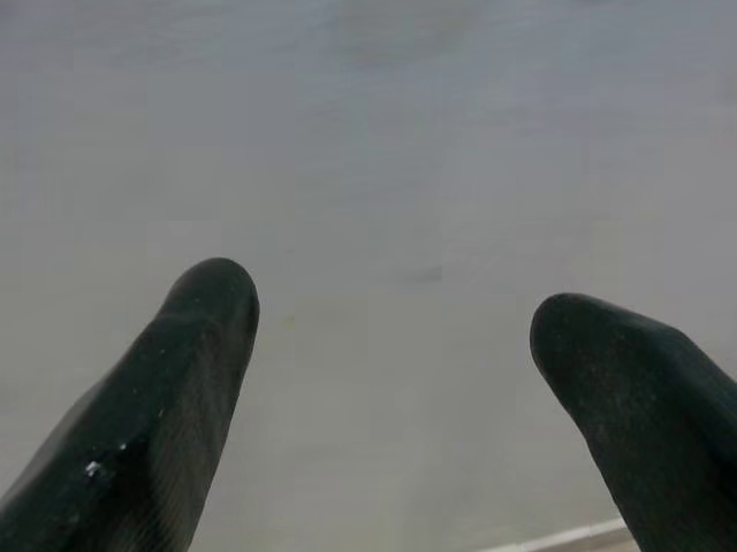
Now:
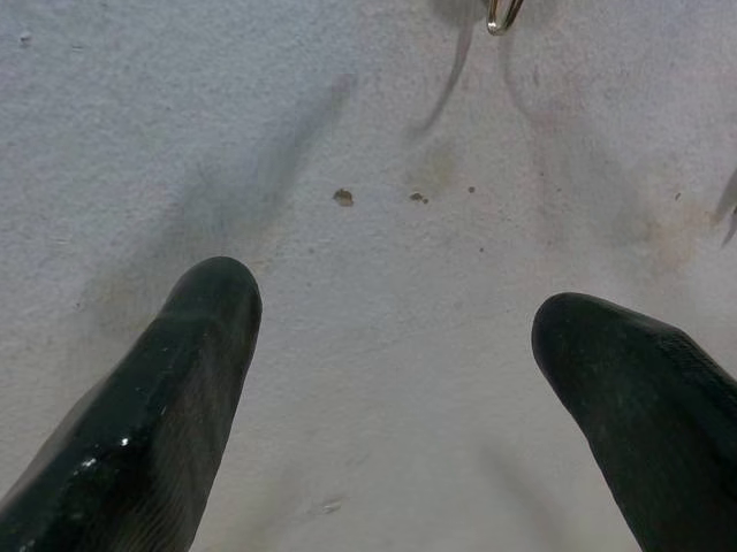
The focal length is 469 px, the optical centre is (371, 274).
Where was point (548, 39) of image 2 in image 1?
out of view
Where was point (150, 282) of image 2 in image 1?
[289, 45]
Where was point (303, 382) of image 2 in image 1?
[375, 165]
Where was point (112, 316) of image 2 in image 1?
[259, 67]
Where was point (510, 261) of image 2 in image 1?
[550, 100]
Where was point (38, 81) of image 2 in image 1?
out of view
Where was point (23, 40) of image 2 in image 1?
out of view
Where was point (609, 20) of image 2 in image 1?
out of view
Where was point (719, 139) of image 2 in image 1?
out of view
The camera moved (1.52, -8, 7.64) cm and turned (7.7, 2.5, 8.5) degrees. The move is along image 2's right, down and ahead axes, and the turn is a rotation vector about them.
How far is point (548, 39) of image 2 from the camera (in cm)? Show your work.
Same point in image 1: out of view, so can't triangulate
Depth ≈ 19.6 cm
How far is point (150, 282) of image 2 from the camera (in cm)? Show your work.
Same point in image 1: (289, 45)
Lens distortion: small
Without the rotation = (289, 45) rotated by (-7.7, -2.5, -8.5) degrees = (245, 132)
Shift in y = 132 - 282 = -150 px
Pixels from centre = 132 - 274 = -142 px
Depth = (focal length · move down - pixels from centre · move ahead) / shift = (469 · (-8) - (-142) · 7.64) / (-150) = (-3752 - (-1084.88)) / (-150) = -2667.12 / (-150) = 17.8 cm
